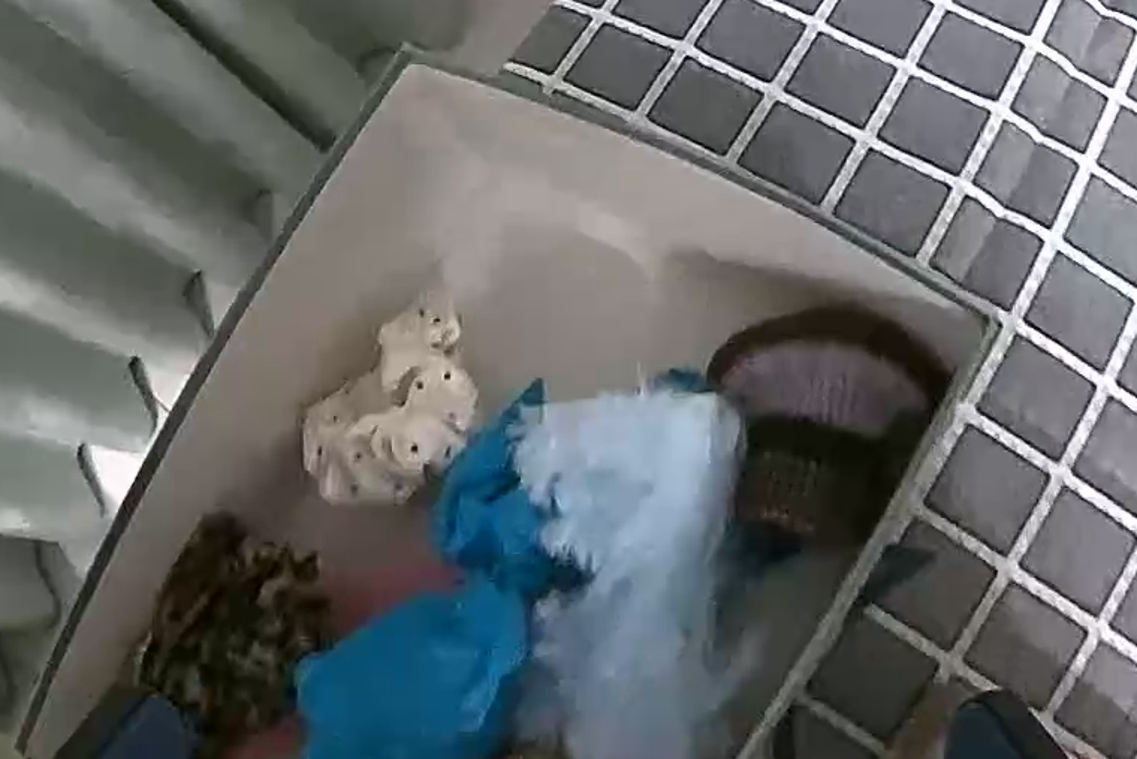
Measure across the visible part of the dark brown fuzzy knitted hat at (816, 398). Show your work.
True size ≈ 7.4 cm
Edges: (748, 523), (864, 312)
Apparent size = √((864 - 748)² + (523 - 312)²) = 241 px
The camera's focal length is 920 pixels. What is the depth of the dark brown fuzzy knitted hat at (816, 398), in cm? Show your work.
Distance = focal length · true size / apparent size = 920 · 7.4 / 241 = 28.2 cm
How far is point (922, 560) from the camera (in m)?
0.305
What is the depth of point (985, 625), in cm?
29.5
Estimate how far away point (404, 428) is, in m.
0.290
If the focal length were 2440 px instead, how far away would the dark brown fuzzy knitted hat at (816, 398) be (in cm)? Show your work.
Distance = focal length · true size / apparent size = 2440 · 7.4 / 241 = 74.9 cm
